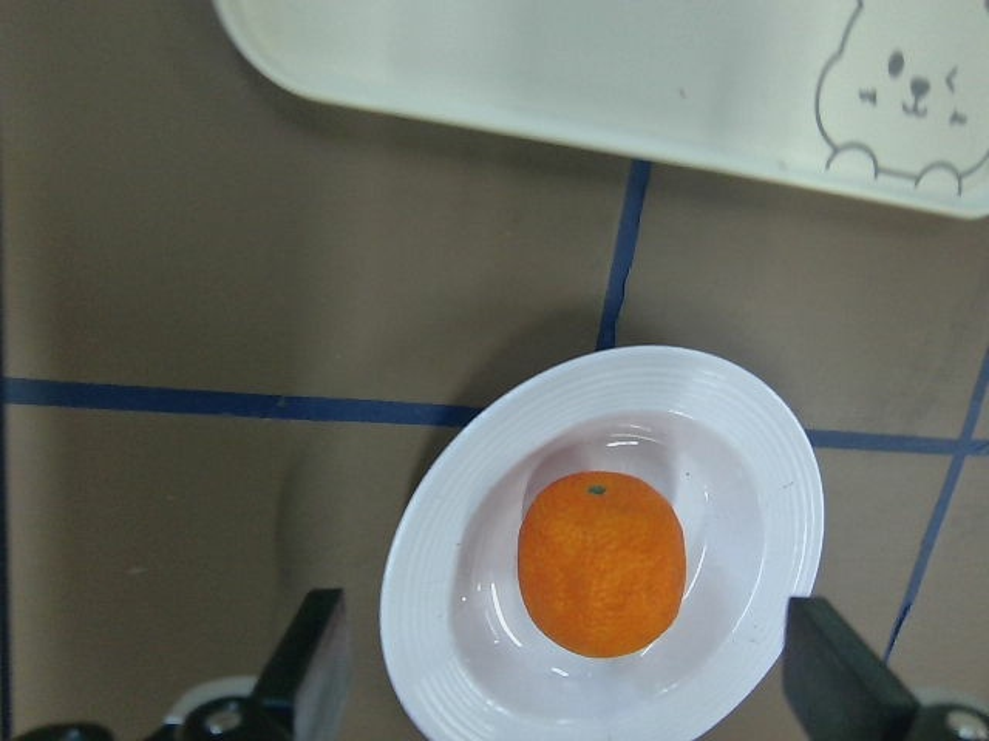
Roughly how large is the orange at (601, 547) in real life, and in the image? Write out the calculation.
Physical span ≈ 7.6 cm
Opposite edges: (601, 471), (601, 656)
Span in pixels = 656 - 471 = 185 px
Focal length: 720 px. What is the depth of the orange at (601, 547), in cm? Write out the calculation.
Depth = focal length * physical span / span in pixels = 720 * 7.6 / 185 = 29.6 cm
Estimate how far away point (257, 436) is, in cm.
29.4
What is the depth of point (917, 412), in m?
0.403
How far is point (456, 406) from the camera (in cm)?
31.7
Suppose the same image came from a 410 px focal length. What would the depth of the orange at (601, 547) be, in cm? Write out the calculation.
Depth = focal length * physical span / span in pixels = 410 * 7.6 / 185 = 16.8 cm
